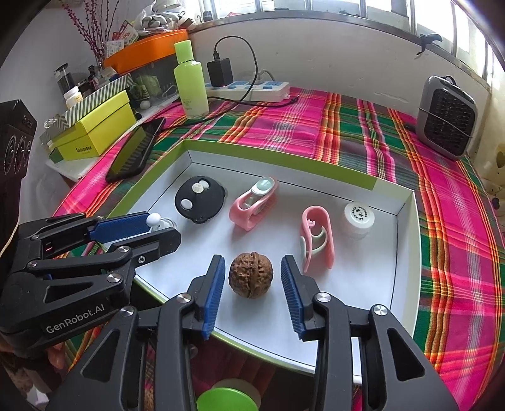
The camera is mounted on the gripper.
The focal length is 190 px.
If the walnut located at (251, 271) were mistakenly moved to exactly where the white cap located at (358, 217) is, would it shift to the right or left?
Right.
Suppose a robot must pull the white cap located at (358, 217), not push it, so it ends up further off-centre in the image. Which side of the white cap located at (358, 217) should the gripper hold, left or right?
Right.
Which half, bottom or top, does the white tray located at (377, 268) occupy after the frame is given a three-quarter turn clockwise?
Top.
